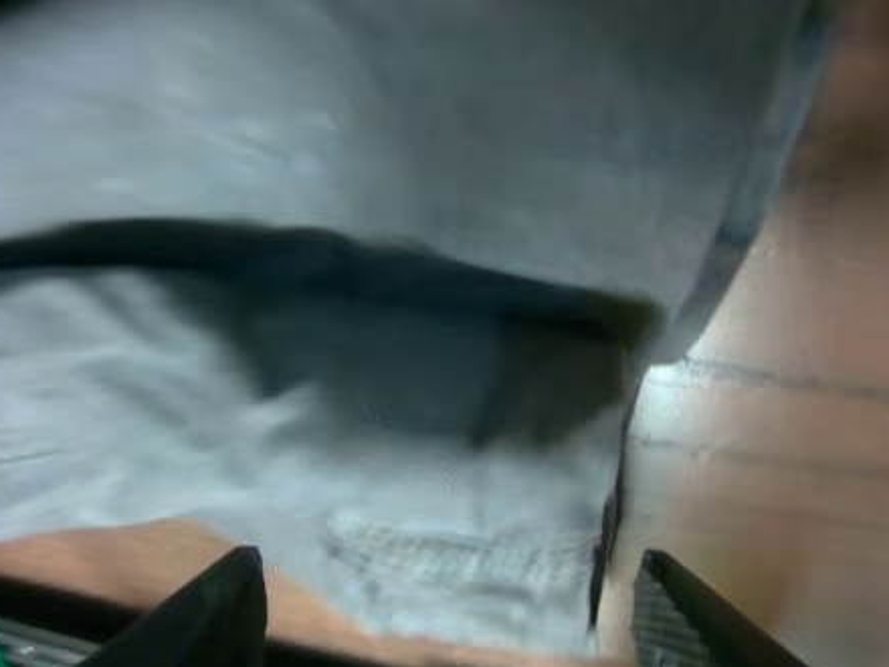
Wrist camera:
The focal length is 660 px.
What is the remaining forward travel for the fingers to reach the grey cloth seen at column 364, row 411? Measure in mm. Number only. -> 55
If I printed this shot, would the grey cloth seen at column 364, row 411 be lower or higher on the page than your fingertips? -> higher
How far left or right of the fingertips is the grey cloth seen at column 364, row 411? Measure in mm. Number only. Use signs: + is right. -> -19
